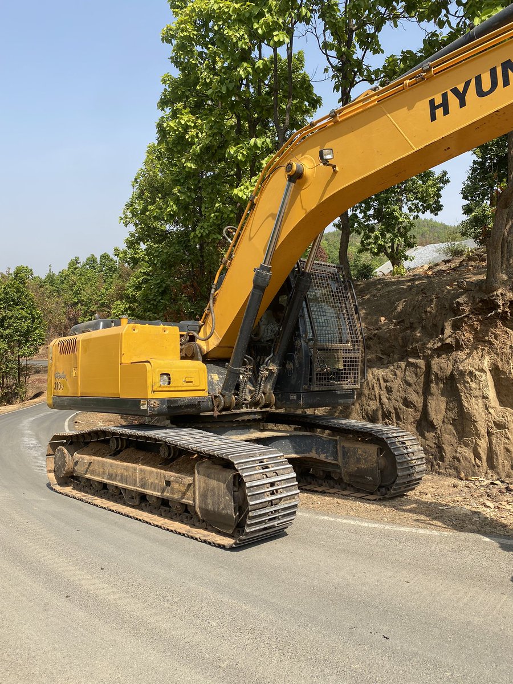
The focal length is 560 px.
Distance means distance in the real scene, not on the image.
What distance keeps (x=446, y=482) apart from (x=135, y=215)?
15.6 m

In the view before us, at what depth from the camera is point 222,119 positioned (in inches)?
533

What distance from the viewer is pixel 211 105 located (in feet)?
47.3

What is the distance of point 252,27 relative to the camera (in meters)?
11.8

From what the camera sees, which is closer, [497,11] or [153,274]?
[497,11]

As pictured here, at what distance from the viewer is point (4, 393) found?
38.7 meters

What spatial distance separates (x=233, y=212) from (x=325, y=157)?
8193mm

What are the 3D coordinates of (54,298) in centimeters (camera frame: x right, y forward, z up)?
(-2343, 6494, 499)

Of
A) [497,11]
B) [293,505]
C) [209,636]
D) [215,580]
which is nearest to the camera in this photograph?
[209,636]

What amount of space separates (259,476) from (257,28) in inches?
378

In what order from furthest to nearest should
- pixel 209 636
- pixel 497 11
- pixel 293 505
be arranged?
1. pixel 497 11
2. pixel 293 505
3. pixel 209 636

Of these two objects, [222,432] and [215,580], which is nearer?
[215,580]

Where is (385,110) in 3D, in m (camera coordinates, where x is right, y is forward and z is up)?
(1.23, 5.36, 2.21)

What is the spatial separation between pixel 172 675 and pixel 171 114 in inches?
551

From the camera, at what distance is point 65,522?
21.4 ft

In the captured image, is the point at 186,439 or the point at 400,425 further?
the point at 400,425

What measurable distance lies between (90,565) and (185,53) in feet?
42.8

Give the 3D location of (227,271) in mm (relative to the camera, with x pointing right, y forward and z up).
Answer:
(-364, 7074, 896)

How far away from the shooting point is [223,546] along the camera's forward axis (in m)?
5.37

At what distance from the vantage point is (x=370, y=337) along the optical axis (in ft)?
34.9

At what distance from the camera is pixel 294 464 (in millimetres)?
8266

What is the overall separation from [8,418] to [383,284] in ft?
55.1

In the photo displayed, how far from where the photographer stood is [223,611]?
12.9 feet
